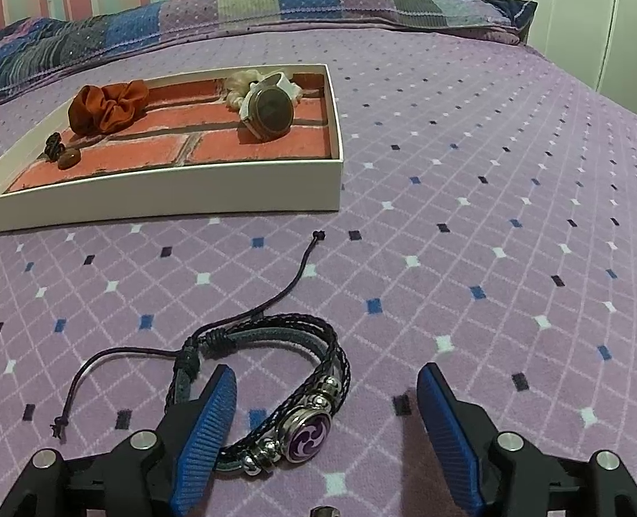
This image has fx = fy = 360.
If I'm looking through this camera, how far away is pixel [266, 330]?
14.4 centimeters
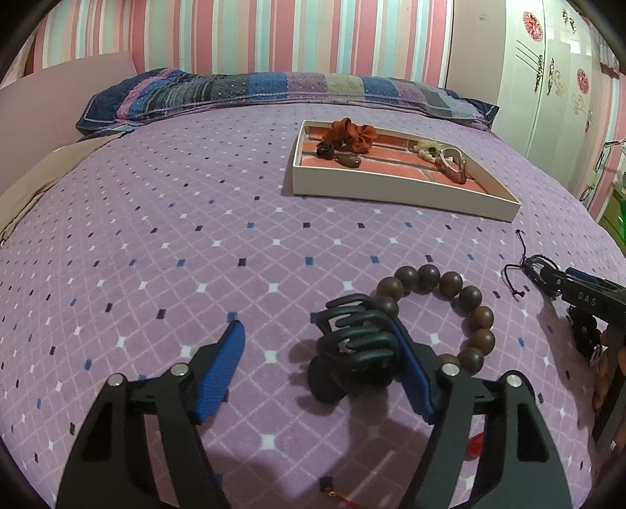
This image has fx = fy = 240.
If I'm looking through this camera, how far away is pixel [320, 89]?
82.1 centimeters
